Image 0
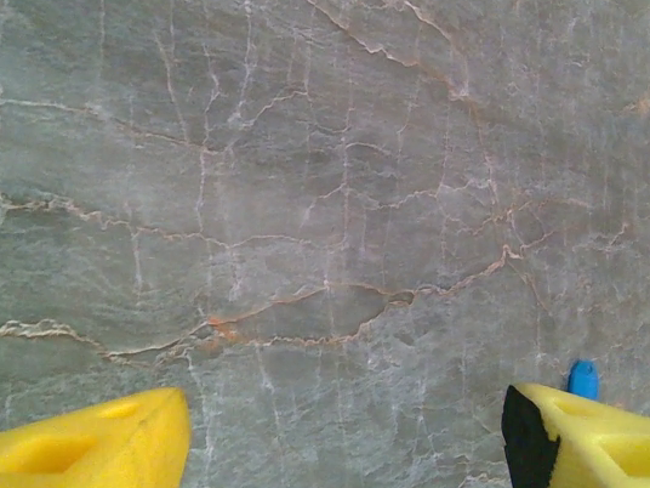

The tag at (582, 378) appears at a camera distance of 0.227m.
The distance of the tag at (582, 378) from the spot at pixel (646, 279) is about 0.088m.
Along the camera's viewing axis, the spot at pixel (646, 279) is 0.270m out.
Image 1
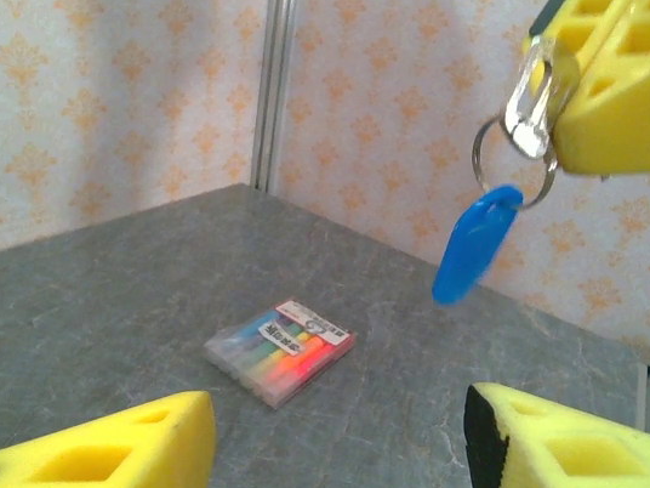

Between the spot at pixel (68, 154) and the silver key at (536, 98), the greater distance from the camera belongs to the spot at pixel (68, 154).
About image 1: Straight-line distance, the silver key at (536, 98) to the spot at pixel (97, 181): 0.683m.
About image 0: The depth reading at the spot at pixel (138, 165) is 0.115m.
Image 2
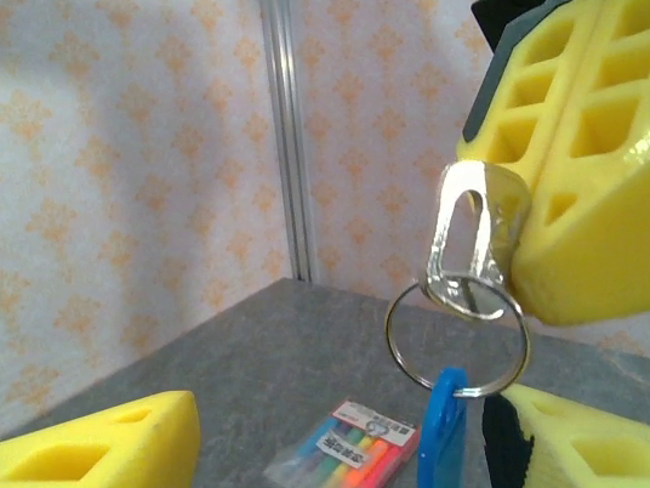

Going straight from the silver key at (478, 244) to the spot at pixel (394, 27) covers 0.713m.
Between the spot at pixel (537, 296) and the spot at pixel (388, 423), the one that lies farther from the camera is the spot at pixel (388, 423).
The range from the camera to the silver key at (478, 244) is 0.075m.
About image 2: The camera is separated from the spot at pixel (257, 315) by 0.788m.
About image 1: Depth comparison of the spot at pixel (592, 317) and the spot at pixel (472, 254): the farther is the spot at pixel (592, 317).
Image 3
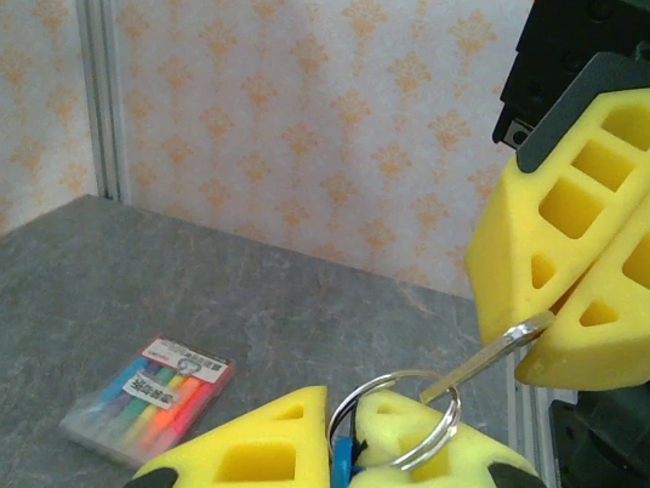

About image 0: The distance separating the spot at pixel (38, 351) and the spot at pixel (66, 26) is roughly 0.072m.
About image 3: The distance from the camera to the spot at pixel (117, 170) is 0.839m.
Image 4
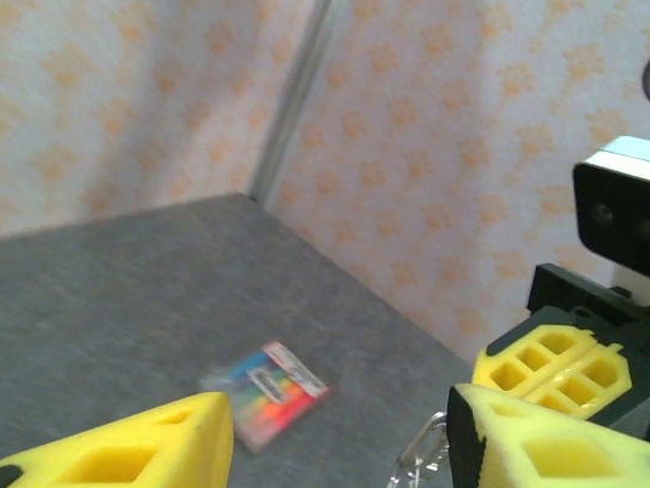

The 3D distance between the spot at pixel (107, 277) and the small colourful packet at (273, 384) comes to 0.257m.
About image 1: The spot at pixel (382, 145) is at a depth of 0.802m.
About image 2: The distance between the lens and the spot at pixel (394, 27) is 0.704m.
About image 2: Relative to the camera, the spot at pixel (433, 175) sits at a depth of 0.742m.
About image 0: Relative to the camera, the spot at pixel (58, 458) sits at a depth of 0.075m.
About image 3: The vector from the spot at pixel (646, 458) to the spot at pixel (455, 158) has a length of 0.423m.
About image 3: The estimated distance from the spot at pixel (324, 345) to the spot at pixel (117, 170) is 0.518m.
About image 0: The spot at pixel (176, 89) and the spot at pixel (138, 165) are 0.022m apart.
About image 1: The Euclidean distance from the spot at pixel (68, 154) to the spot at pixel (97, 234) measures 0.112m.
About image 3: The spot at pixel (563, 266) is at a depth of 0.089m.
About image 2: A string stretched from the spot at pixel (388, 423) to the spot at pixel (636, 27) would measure 0.464m.
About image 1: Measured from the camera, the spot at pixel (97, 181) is 0.677m away.
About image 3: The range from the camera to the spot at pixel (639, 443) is 0.347m.
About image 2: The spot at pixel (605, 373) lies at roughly 0.562m from the camera.
